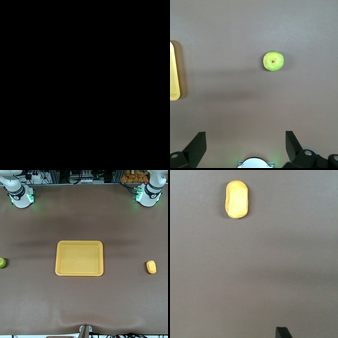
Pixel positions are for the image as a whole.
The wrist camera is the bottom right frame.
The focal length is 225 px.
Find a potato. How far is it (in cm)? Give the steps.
Position in the image: (237, 200)
Edge pixels: (236, 180), (236, 218)
Apparent size = 218 - 180 = 38 px
True size: about 9.3 cm
Depth = focal length * true size / apparent size = 225 * 9.3 / 38 = 55.1 cm
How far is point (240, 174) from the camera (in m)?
0.583
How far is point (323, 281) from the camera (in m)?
0.637
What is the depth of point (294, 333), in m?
0.680
